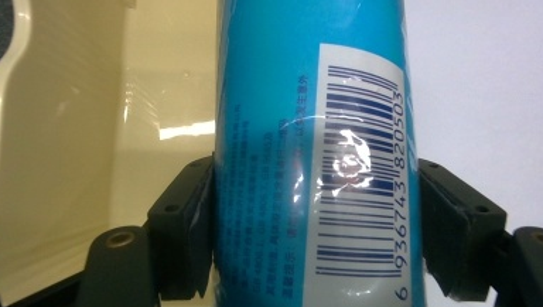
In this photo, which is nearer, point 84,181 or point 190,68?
point 84,181

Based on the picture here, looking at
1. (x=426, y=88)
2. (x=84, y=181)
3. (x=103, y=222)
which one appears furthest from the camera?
(x=426, y=88)

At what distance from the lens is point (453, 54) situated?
0.397 m

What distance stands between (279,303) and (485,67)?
0.467m

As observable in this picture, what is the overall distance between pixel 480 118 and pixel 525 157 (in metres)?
0.085

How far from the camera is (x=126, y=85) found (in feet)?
1.126

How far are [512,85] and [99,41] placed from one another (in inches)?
19.82

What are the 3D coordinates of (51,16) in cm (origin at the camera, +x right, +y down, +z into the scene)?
(-16.7, -10.4, 23.8)

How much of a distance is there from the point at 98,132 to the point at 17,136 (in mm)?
94

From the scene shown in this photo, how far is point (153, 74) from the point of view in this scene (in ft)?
1.139

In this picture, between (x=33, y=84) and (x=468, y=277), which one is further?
(x=33, y=84)

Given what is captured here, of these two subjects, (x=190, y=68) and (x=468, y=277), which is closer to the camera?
(x=468, y=277)

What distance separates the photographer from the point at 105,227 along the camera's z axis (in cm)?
32.7

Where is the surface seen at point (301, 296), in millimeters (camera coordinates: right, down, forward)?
(6, 29, 61)

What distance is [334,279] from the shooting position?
0.195 feet

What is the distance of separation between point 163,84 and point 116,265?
31.9cm

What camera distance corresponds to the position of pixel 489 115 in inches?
15.70

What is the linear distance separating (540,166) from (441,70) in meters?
0.192

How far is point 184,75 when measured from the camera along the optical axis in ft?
1.150

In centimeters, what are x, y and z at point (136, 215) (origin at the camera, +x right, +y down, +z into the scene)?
(-14.7, 6.8, 33.7)

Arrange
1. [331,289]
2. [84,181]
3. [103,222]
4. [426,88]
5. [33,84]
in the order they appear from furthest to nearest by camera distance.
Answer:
[426,88]
[103,222]
[84,181]
[33,84]
[331,289]

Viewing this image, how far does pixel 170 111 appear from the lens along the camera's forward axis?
0.347m

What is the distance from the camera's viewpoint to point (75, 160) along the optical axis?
27.7 cm
